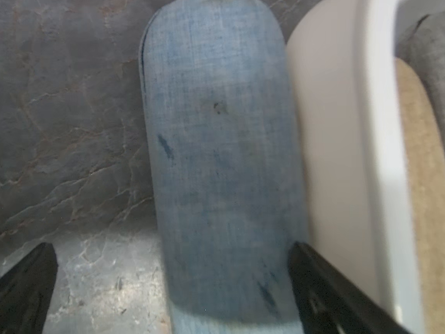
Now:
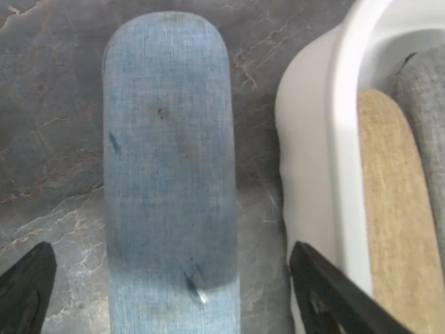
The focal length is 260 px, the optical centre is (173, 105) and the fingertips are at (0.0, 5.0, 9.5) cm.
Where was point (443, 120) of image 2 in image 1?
out of view
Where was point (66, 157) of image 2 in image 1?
[59, 138]
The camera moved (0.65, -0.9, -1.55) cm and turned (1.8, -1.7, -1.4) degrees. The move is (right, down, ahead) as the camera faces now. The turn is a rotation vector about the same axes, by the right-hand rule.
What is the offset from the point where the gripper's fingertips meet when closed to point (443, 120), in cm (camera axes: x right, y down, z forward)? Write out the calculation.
Match in image 1: out of view, so can't triangulate
Estimated depth ~ 12.3 cm
Right of the camera = (x - centre x) * depth / focal length = (443 - 173) * 12.3 / 260 = 12.8 cm
Down from the camera = (y - centre y) * depth / focal length = (120 - 105) * 12.3 / 260 = 0.7 cm
From the fingertips = (right, down, depth) - fingertips = (12.8, 0.7, 12.3) - (0.0, 5.0, 9.5) = (12.8, -4.3, 2.8) cm
Between the fingers? no
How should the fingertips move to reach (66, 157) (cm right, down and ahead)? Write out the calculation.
Match in image 1: (59, 138)
Lens distortion: small, but non-square pixels can throw off triangulation
Estimated depth ~ 13.7 cm
Right of the camera = (x - centre x) * depth / focal length = (66 - 173) * 13.7 / 260 = -5.6 cm
Down from the camera = (y - centre y) * depth / focal length = (157 - 105) * 13.7 / 260 = 2.7 cm
From the fingertips = (right, down, depth) - fingertips = (-5.6, 2.7, 13.7) - (0.0, 5.0, 9.5) = (-5.6, -2.3, 4.2) cm
Between the fingers? no
